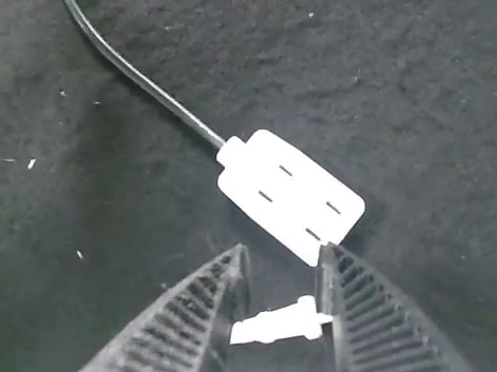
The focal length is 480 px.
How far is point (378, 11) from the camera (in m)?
0.20
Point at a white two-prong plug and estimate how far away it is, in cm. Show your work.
Position in the image: (272, 181)
Edge pixels: (225, 143), (343, 238)
Size in pixels = √((343 - 225)² + (238 - 143)²) = 151 px
Real size ≈ 5.7 cm
Distance = focal length × real size / size in pixels = 480 × 5.7 / 151 = 18.1 cm
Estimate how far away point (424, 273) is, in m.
0.18
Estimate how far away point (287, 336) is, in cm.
17.9
